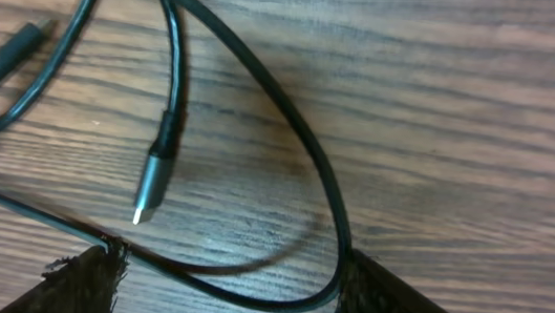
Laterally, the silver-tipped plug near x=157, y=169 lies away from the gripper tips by 0.03 m to the left.
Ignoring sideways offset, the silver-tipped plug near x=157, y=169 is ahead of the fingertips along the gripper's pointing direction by 0.04 m.
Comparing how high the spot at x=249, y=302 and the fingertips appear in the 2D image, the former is lower.
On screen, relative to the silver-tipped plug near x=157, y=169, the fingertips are lower.
